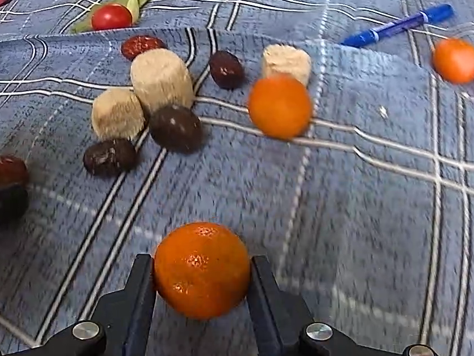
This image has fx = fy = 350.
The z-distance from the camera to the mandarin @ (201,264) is 0.10 m.
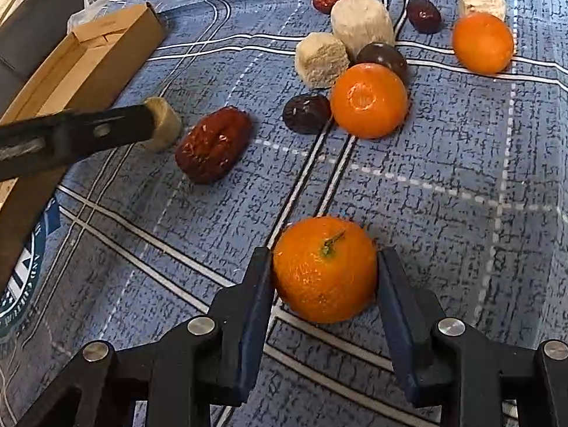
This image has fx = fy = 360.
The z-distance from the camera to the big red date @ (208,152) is 0.17 m.
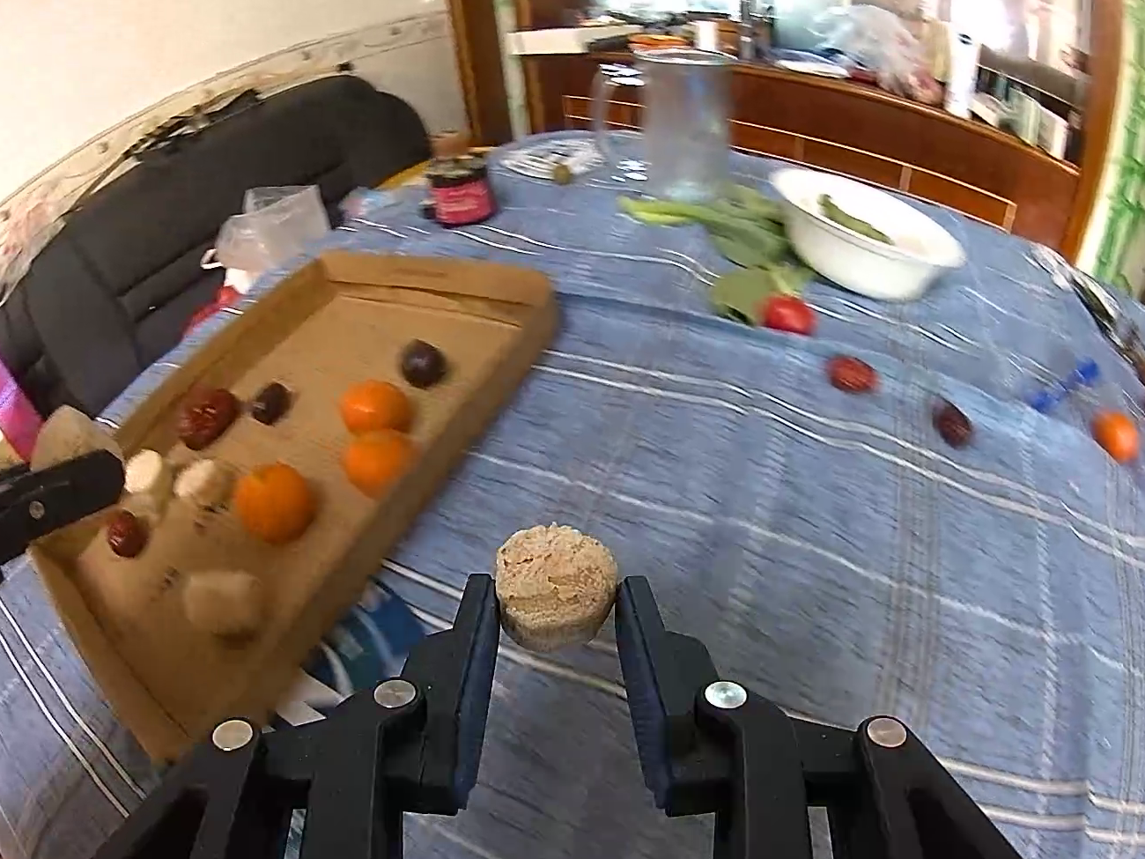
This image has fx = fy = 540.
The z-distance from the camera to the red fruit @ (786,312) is 0.29 m.
